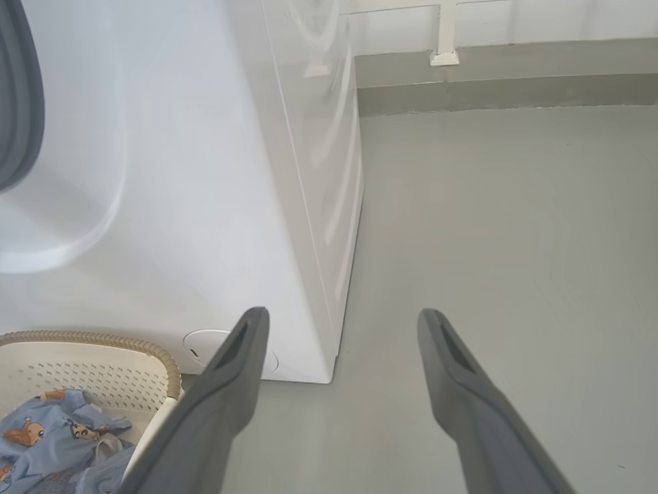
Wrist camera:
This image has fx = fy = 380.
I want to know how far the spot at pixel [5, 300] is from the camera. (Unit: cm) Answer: About 41.3 cm
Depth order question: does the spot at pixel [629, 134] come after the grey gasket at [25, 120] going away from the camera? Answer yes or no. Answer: Yes
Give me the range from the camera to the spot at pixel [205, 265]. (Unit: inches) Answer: About 12.2 in
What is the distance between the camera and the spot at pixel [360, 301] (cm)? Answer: About 53.4 cm
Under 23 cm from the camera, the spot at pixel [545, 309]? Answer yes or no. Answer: No
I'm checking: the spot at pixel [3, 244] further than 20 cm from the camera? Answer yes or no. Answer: Yes
